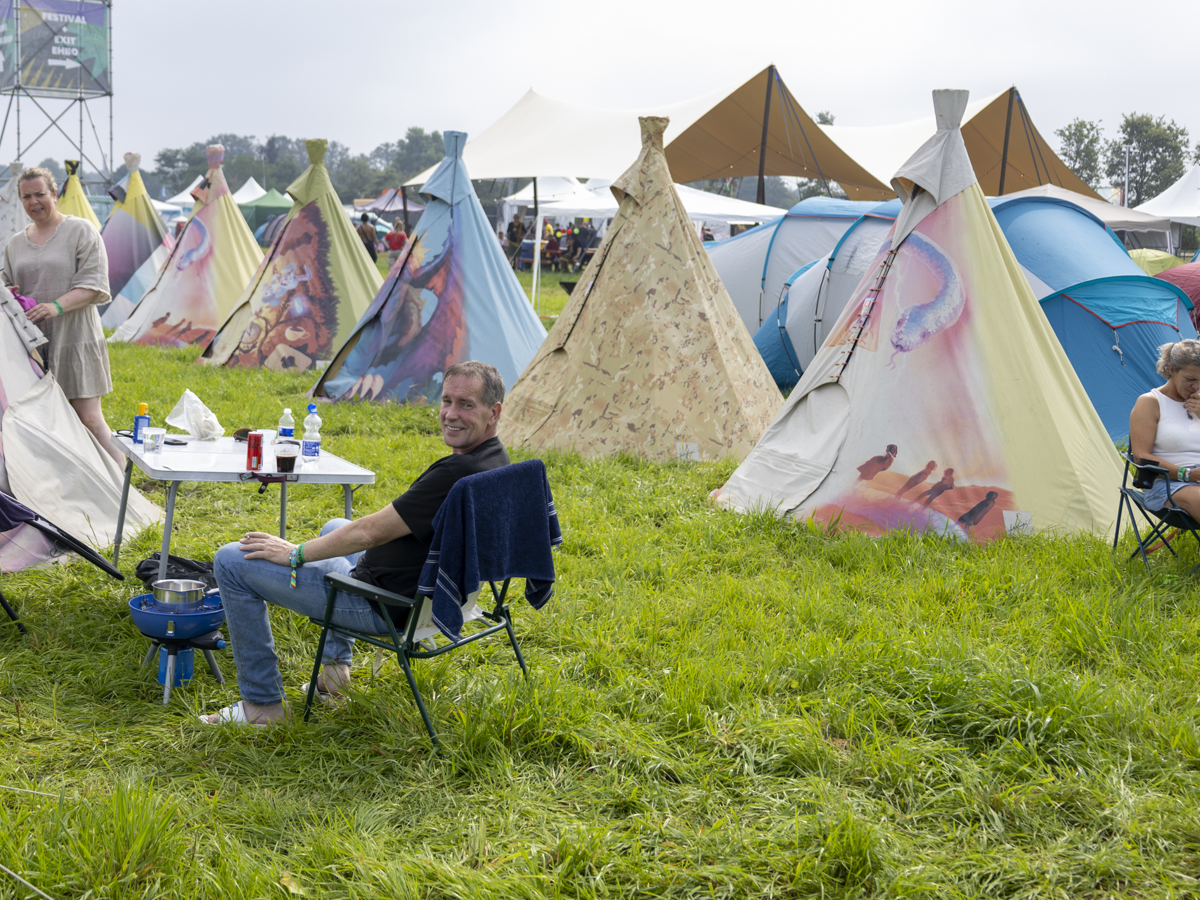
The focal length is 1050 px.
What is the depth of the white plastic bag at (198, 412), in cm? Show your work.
Edges: (176, 404), (222, 435)
Real size: about 26.0 cm
Size in pixels = sqrt((222 - 176)^2 + (435 - 404)^2) = 55 px
Depth = focal length * real size / size in pixels = 1050 * 26.0 / 55 = 496.4 cm
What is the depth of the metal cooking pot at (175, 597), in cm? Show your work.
Edges: (151, 592), (205, 592)
Real size: about 19.0 cm
Size in pixels = 205 - 151 = 54 px
Depth = focal length * real size / size in pixels = 1050 * 19.0 / 54 = 369.4 cm
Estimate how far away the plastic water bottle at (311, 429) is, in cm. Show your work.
Edges: (312, 403), (310, 462)
Real size: about 27.1 cm
Size in pixels = sqrt((312 - 310)^2 + (462 - 403)^2) = 59 px
Depth = focal length * real size / size in pixels = 1050 * 27.1 / 59 = 482.3 cm
